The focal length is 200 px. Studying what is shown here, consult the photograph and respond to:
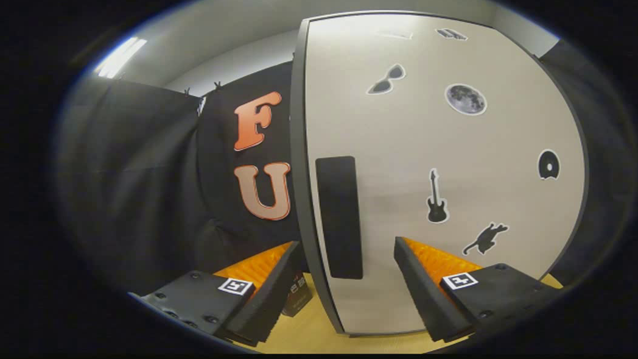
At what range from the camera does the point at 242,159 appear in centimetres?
108.2

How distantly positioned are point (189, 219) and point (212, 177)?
34.1 centimetres

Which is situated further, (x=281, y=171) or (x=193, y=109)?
(x=193, y=109)

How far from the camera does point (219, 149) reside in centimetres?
117.6

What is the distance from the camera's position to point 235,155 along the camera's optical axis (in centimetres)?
111.0

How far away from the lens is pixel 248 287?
0.246 feet

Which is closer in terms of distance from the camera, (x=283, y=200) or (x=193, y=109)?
(x=283, y=200)

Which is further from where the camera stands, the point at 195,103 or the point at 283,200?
the point at 195,103

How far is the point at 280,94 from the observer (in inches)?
41.62

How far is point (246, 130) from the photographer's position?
1111 millimetres

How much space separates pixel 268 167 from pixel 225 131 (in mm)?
514

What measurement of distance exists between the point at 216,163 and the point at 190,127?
1.687 feet

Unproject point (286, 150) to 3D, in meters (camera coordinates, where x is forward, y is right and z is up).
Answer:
(0.978, -0.165, 0.162)

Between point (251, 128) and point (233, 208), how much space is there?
533 millimetres

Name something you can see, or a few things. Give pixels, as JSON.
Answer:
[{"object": "desk", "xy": [310, 331]}, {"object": "light strip", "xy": [120, 58]}]

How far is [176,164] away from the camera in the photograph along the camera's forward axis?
110.1 centimetres

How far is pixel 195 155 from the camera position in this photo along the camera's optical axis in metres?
1.24

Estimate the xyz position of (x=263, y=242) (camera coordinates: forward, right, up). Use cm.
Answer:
(95.6, -29.4, -36.7)
